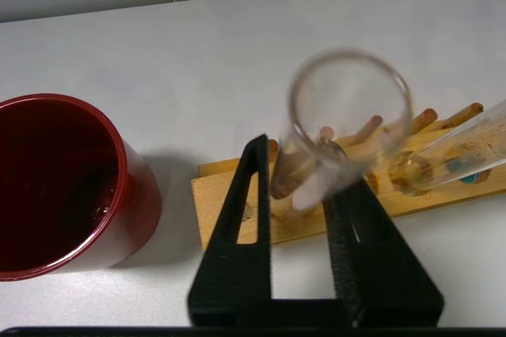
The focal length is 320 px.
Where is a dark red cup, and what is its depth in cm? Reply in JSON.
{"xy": [41, 188], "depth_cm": 19.2}
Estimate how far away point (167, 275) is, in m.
0.214
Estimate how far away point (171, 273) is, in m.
0.214
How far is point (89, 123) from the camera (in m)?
0.166
